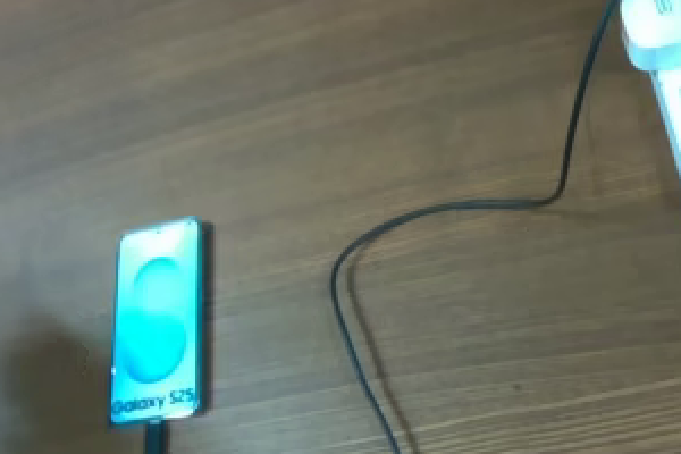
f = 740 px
Let me know the length of the phone.
A) 0.144 m
B) 0.083 m
Answer: A) 0.144 m
what depth is the phone at
A) 0.343 m
B) 0.501 m
Answer: B) 0.501 m
